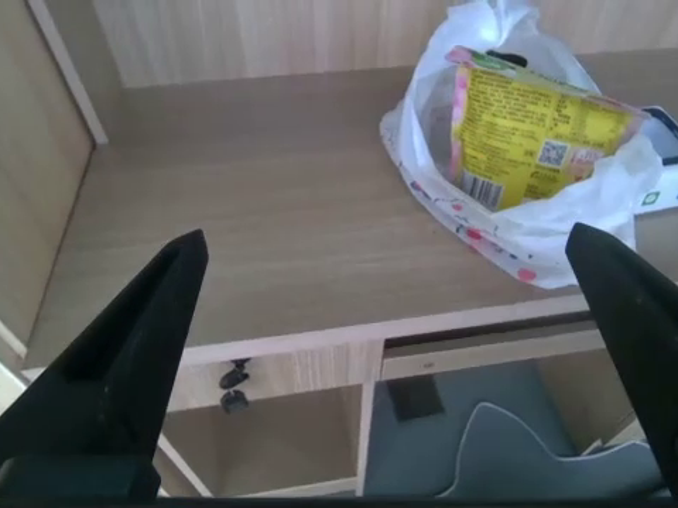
Prompt: Which one's further back, the surface at [69, 236] or the surface at [432, 24]?
Response: surface at [432, 24]

Prompt: Which one's further back, the surface at [284, 439] or the surface at [239, 280]?
Response: surface at [284, 439]

Prompt: Which one's further back, the surface at [369, 178] or the surface at [352, 409]?
Response: surface at [352, 409]

Prompt: Estimate the true distance between the surface at [69, 236] and the surface at [369, 178]. Measure in cm. Round it. Digits only.
Response: 33

Prompt: From the camera, how far is the surface at [52, 319] in cm? Round it. Digits only.
Response: 41

Prompt: If I drew a straight line from the surface at [284, 439] to the surface at [52, 319], how long would it be in cm? Round it. Digits only.
Response: 59

Prompt: How far is the surface at [352, 409] away from the surface at [432, 24] in cm? Round it. Digits only.
Response: 60

